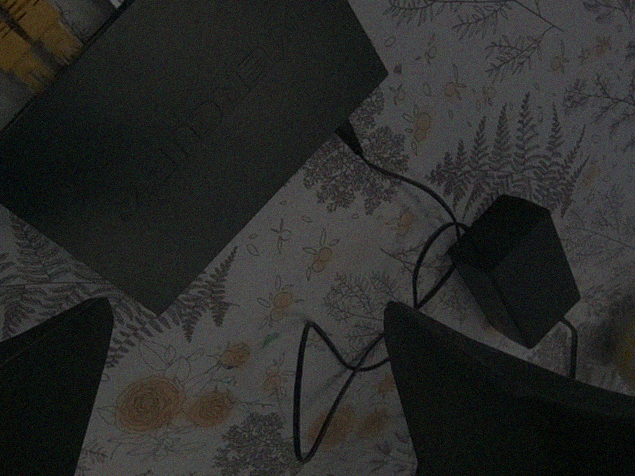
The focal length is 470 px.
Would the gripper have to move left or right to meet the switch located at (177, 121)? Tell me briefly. Left, no doubt.
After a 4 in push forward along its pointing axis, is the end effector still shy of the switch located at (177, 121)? no
